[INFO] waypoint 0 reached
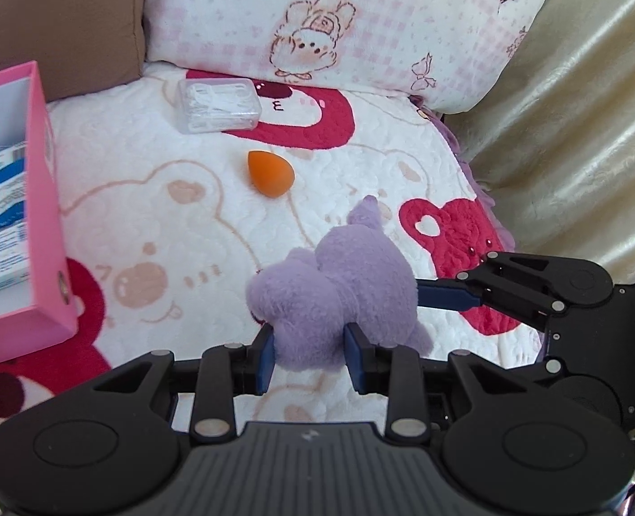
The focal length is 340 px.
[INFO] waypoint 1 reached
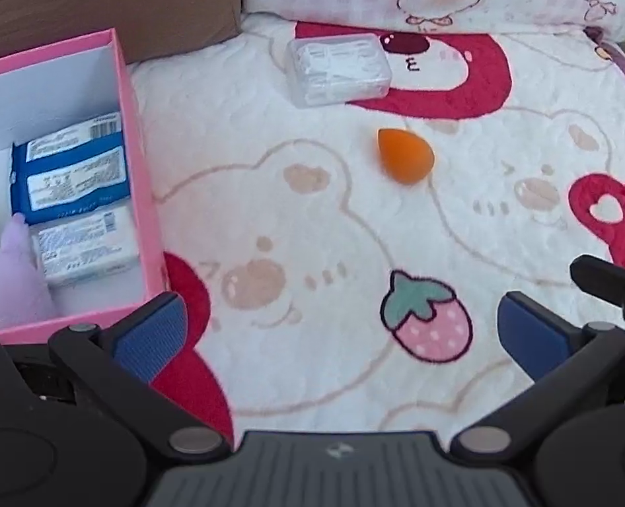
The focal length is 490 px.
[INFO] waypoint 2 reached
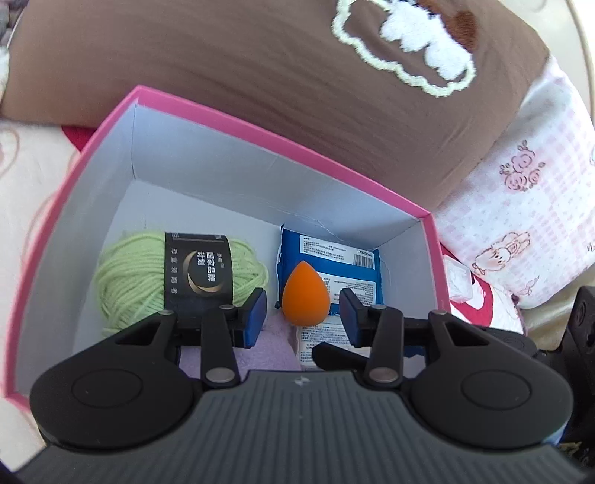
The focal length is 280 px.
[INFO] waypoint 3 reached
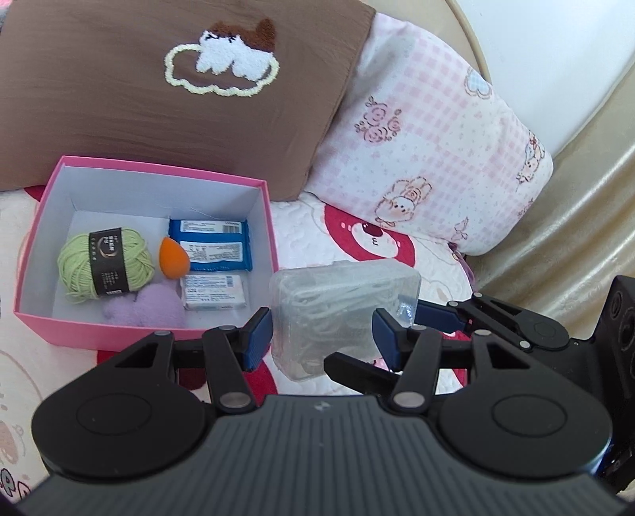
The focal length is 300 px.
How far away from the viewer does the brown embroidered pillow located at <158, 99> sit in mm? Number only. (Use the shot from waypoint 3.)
315
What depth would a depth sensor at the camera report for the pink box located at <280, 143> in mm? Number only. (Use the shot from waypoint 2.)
199
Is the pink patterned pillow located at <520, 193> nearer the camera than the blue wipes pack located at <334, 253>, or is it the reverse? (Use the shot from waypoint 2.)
blue wipes pack
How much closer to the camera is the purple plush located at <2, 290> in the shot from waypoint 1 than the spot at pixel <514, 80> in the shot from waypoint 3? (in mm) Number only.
248
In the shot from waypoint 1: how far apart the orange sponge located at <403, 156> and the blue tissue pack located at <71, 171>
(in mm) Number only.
273
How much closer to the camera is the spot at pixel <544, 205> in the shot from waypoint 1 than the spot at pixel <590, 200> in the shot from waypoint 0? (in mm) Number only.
119
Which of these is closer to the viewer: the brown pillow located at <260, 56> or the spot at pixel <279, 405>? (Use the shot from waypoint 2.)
spot at pixel <279, 405>
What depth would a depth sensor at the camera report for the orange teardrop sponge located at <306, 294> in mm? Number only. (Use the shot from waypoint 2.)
206
